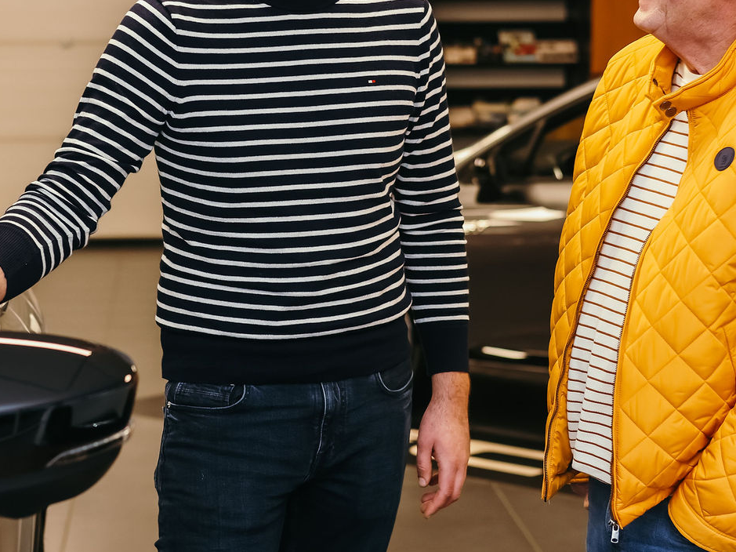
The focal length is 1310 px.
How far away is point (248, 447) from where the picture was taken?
171 centimetres

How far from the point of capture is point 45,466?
3.45 ft

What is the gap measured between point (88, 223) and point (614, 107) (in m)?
0.76

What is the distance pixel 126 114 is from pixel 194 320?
0.93 ft

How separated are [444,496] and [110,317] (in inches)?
202

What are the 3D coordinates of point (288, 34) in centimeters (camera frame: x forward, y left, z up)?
(170, 10, 31)

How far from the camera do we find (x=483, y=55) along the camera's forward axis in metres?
9.20

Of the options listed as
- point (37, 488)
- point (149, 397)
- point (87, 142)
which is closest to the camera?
point (37, 488)

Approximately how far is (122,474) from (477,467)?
115cm

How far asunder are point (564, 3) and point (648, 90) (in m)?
7.97

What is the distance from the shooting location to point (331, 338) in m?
1.74

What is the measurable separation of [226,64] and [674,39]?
57 cm

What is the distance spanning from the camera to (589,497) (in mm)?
1817

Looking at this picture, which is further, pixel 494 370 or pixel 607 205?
pixel 494 370

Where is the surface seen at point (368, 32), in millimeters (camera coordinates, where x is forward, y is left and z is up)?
(1752, -1, 327)

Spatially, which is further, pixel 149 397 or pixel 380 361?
pixel 149 397

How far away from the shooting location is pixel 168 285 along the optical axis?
175cm

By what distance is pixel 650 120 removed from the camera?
176 centimetres

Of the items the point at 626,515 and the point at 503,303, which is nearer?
the point at 626,515

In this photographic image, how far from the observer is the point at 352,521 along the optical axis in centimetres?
182

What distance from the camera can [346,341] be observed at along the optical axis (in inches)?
68.9

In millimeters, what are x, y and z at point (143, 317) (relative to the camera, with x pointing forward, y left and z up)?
(6881, 1183, -221)

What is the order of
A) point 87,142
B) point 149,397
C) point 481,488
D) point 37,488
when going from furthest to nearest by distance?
point 149,397 > point 481,488 > point 87,142 > point 37,488
